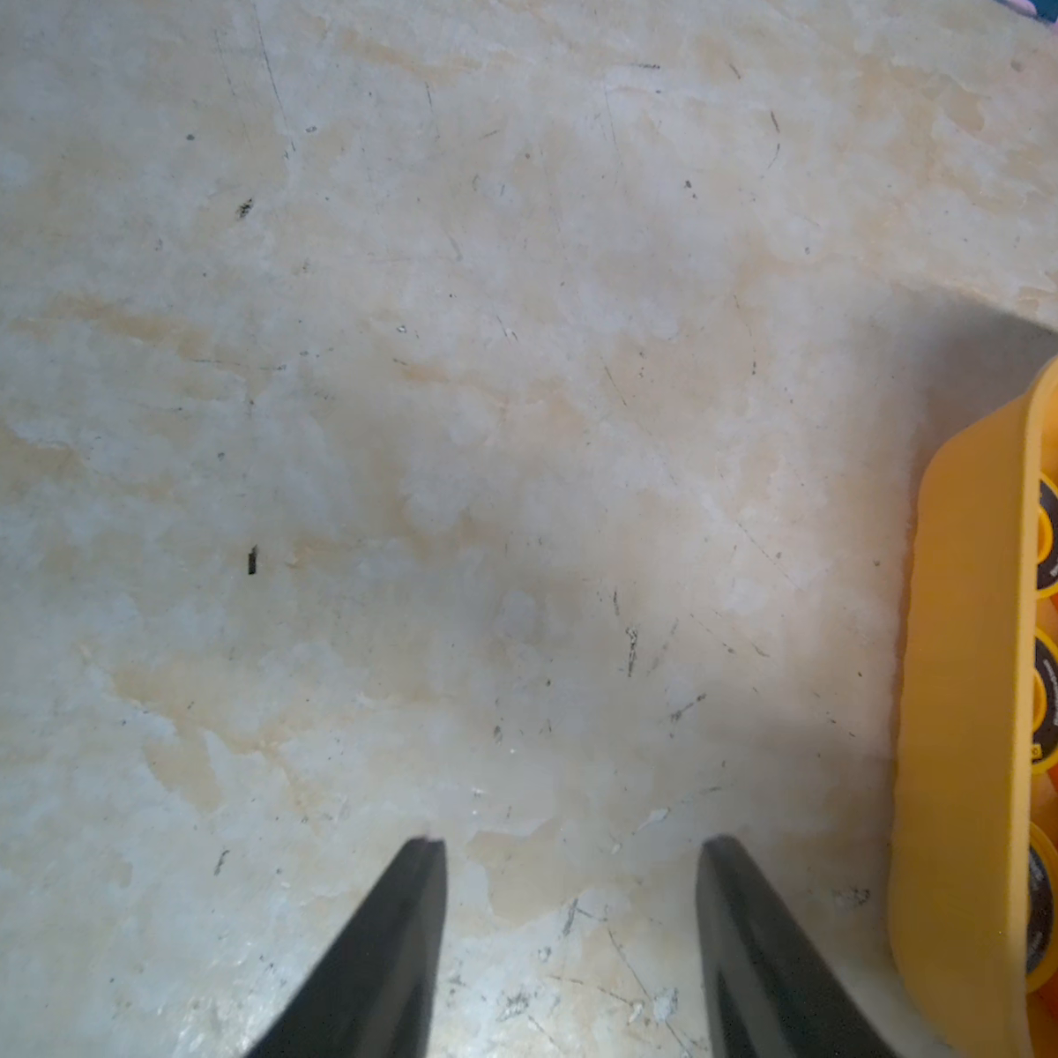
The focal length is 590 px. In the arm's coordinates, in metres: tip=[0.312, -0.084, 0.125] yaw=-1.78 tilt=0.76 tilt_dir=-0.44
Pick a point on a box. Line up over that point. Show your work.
Box: pixel (953, 686)
Spot straight below the gripper: (511, 777)
Offset right in the image ≈ 0.145 m
Offset up in the image ≈ 0.028 m
Image right, in the arm's axes = (cos(yaw), sin(yaw)) = (cos(-1.78), sin(-1.78)) = (-0.208, -0.978)
Image up, in the arm's axes = (-sin(yaw), cos(yaw)) = (0.978, -0.208)
Move = offset right × image right + offset up × image up = 0.145 × (-0.208, -0.978) + 0.028 × (0.978, -0.208) = (-0.003, -0.148) m
Target = tip + move = (0.312, -0.084) + (-0.003, -0.148) = (0.309, -0.232) m
Length of the move = √((-0.003)² + (-0.148)²) = 0.148 m
Lined up to begin with (within 0.02 m)? 0.148 ≥ 0.02, so no
